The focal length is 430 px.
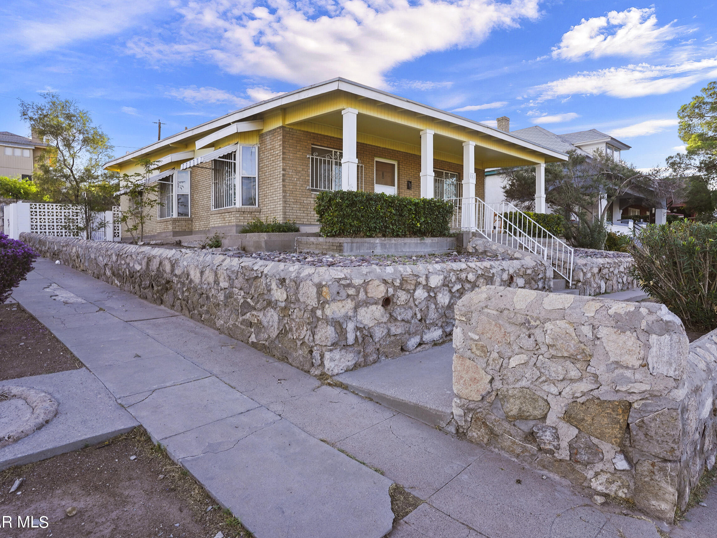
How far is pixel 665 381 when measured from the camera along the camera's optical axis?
6.47ft

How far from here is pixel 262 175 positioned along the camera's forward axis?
11314 millimetres

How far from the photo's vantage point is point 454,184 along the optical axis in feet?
48.4

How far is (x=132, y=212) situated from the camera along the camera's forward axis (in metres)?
13.9

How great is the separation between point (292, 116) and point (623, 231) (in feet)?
60.4

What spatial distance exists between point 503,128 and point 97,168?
18.8 meters

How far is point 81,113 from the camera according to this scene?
1560 cm

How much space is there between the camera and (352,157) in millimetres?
9288

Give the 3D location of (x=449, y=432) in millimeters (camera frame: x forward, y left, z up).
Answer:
(2856, -612, -1094)

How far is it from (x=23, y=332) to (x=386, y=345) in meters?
4.03

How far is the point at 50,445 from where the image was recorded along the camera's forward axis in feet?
8.47

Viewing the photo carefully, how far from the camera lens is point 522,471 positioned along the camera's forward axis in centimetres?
242

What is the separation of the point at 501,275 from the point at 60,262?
11531 millimetres

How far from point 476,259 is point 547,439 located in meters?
4.54

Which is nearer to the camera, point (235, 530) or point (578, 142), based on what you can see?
point (235, 530)

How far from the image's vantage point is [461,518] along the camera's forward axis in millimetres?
2042

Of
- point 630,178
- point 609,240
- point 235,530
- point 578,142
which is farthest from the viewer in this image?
point 578,142

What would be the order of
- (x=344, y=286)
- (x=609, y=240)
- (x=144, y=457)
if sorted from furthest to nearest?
(x=609, y=240), (x=344, y=286), (x=144, y=457)

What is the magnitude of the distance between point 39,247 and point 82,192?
143 inches

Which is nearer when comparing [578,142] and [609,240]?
[609,240]

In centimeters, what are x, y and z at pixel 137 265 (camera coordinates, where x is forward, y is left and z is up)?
(723, 361, 5)

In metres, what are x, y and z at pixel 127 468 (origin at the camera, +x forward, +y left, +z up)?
(2.50, 1.30, -1.13)

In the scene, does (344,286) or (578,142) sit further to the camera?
(578,142)
